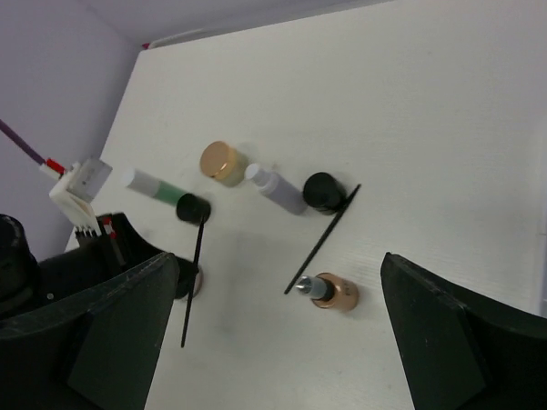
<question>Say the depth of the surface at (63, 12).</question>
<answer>72.5 cm</answer>
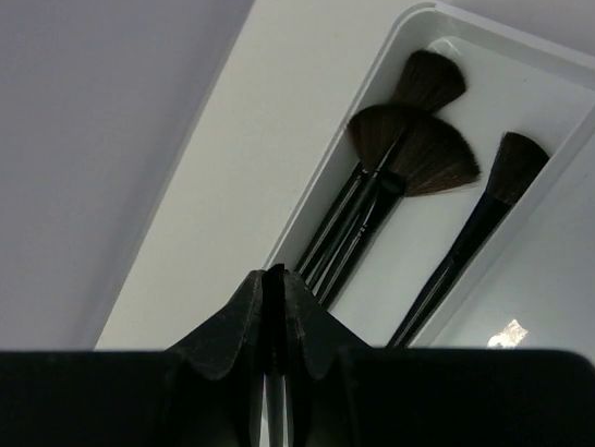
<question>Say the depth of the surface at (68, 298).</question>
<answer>47.7 cm</answer>
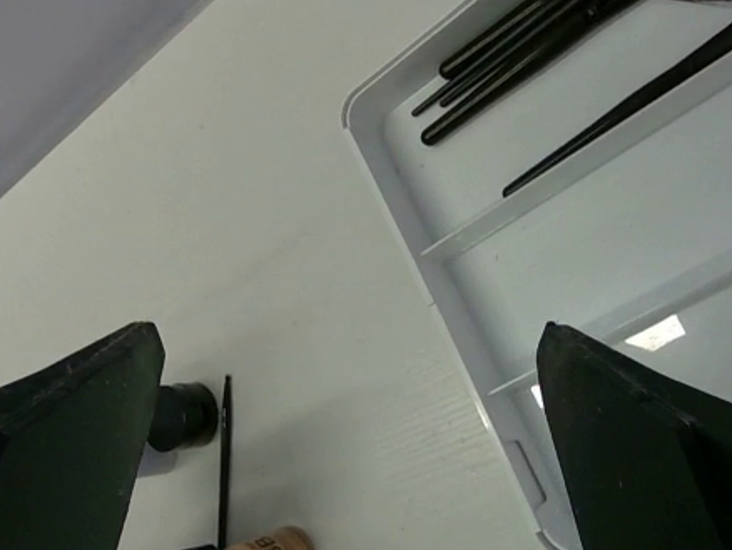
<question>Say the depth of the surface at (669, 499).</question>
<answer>8.9 cm</answer>
